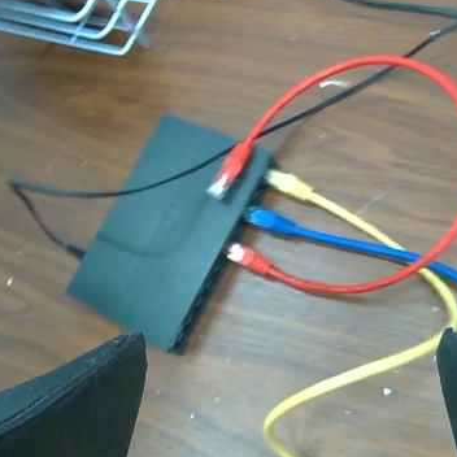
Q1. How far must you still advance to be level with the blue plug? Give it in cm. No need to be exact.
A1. 18 centimeters

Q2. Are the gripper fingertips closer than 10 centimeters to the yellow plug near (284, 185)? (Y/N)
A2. N

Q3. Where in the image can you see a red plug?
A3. (246, 257)

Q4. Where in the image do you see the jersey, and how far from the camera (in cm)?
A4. not in view

